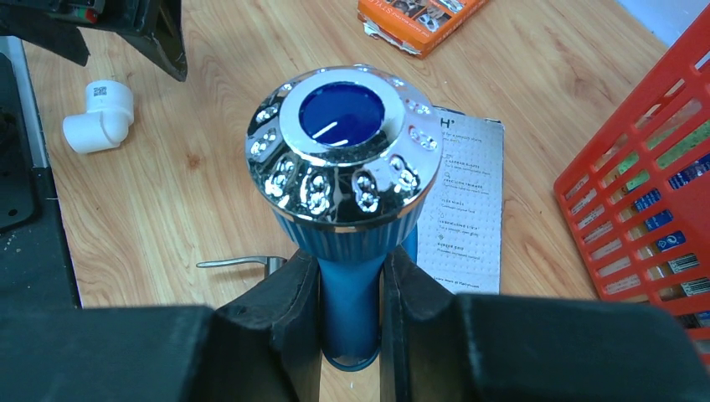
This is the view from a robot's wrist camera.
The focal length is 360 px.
The range from the camera to the point at (138, 22) is 21.4cm.
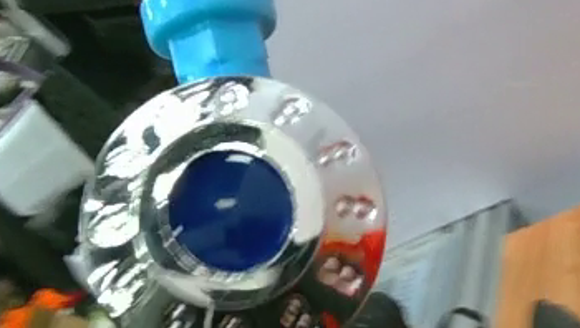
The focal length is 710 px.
The range from the camera to the point at (372, 45) is 69.5cm.
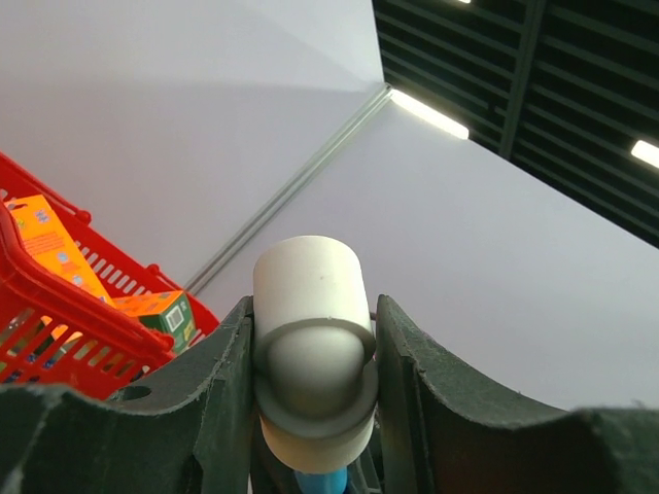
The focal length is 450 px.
The range from the camera to the point at (131, 65) is 64.9cm.
